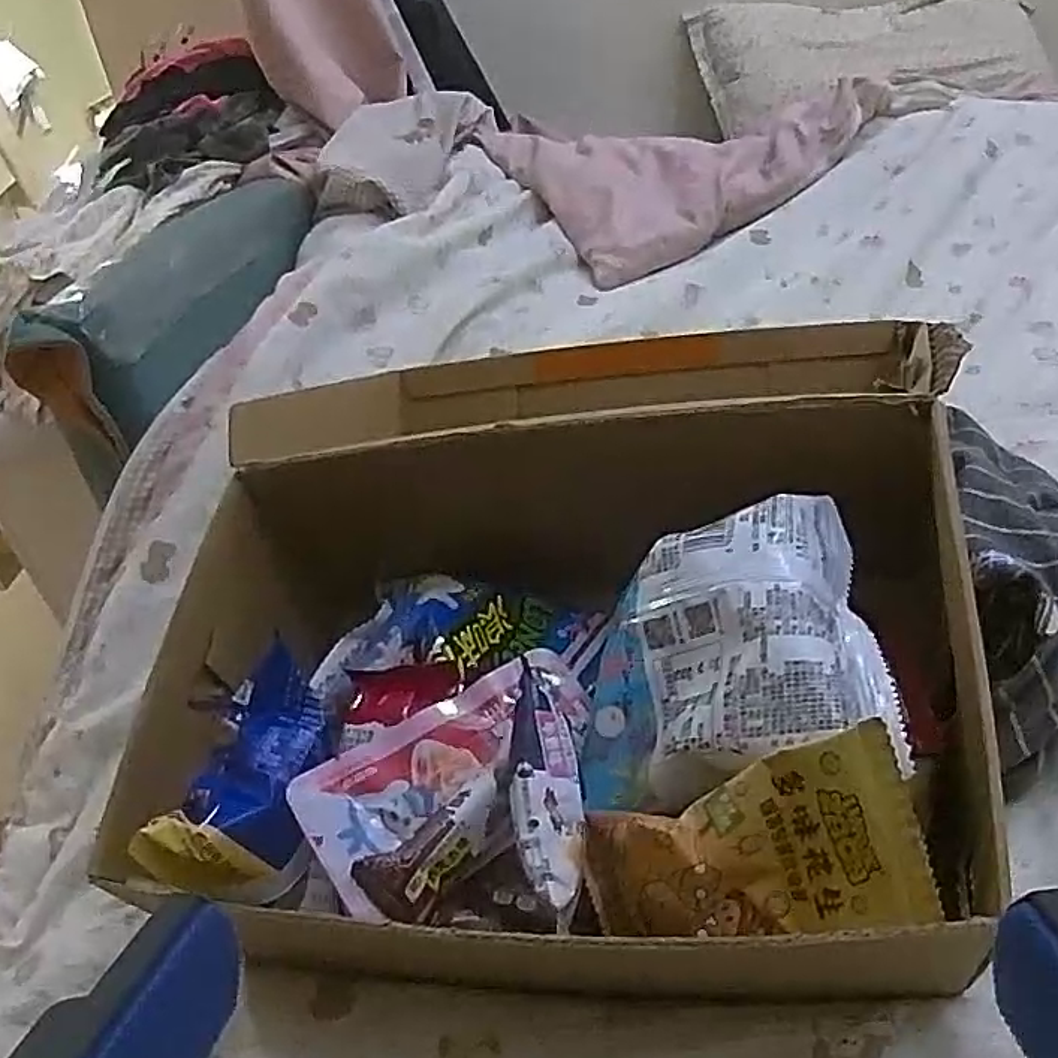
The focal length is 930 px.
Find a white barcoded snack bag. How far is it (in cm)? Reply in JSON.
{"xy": [740, 653], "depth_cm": 26.1}
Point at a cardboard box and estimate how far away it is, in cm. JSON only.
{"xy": [531, 470], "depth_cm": 34.4}
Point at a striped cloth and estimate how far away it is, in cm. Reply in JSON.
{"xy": [1030, 552], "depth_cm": 35.0}
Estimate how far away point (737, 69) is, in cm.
130.9
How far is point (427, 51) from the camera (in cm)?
104.2
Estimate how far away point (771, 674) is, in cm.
25.0
